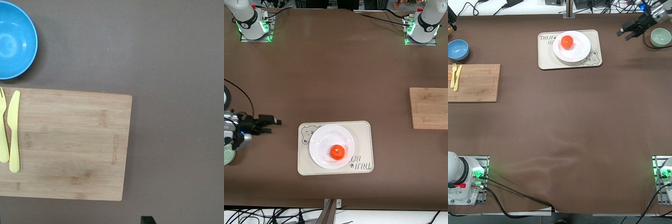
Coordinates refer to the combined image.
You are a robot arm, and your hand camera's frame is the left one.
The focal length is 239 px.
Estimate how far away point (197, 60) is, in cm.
49.8
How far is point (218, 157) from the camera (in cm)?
54.2
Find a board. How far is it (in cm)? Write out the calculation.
Position in the image: (66, 148)
Edge pixels: (45, 197), (51, 90)
Apparent size = √((51 − 45)² + (197 − 90)²) = 107 px
True size ≈ 23.6 cm
Depth = focal length × true size ÷ apparent size = 239 × 23.6 ÷ 107 = 52.7 cm
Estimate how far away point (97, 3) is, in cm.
46.7
